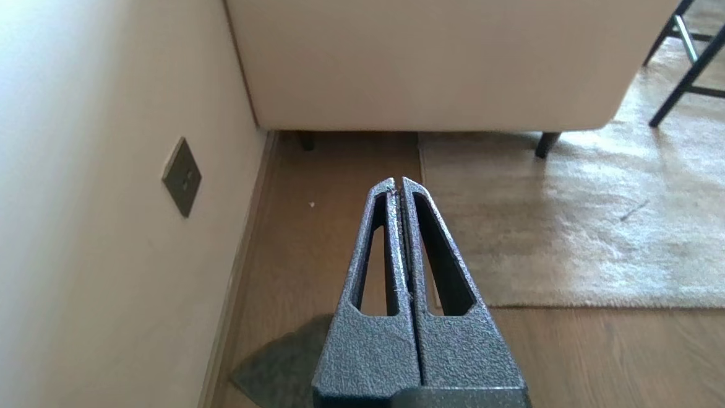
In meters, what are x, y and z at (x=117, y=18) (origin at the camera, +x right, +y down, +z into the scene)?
(-0.256, -0.193, 0.424)

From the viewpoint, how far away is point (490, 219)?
38.33 inches

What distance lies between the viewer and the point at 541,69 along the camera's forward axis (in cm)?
84.7

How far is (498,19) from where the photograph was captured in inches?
30.29

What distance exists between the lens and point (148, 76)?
0.481 meters

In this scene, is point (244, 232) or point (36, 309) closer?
point (36, 309)

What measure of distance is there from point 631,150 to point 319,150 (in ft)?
2.895

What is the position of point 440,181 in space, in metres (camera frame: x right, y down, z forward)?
(0.201, -0.057, 1.053)

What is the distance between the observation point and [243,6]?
754 millimetres

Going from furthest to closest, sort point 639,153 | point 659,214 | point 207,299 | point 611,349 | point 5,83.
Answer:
point 639,153 > point 659,214 > point 611,349 > point 207,299 > point 5,83

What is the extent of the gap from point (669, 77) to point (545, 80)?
852 mm

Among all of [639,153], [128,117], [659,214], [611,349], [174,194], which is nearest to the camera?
[128,117]

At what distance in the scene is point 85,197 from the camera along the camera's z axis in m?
0.372

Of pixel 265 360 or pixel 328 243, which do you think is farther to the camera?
pixel 328 243

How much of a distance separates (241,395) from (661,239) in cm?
97.6

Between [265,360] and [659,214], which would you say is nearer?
[265,360]

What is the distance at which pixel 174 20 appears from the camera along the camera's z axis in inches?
21.52

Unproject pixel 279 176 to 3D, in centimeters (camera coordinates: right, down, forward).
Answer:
(-22.0, -7.1, 107.6)

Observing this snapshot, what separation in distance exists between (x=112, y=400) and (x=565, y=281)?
2.722 ft

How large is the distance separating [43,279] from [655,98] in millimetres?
1600

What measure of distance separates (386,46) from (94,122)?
573mm

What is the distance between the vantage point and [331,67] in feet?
2.779

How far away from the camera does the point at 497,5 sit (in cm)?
75.0
